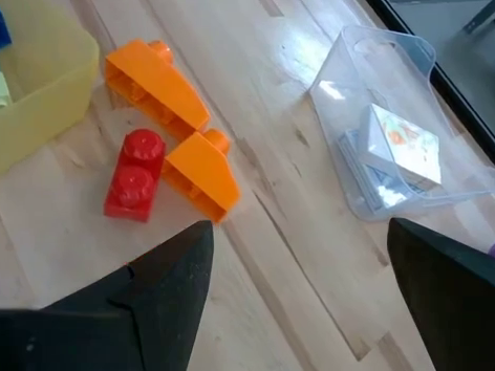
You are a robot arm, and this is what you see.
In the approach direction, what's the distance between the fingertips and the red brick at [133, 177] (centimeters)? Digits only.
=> 12.2
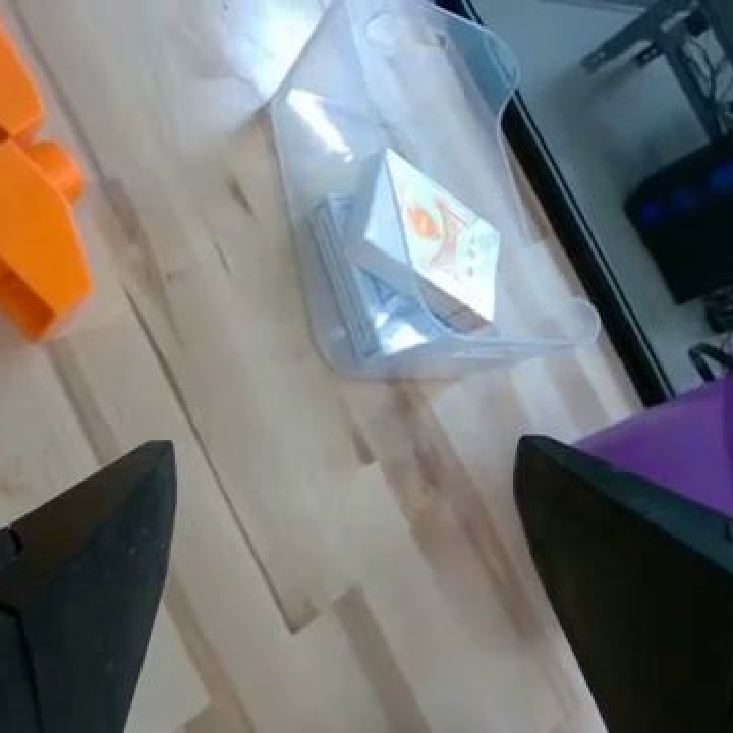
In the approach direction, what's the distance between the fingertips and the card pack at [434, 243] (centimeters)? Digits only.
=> 26.0
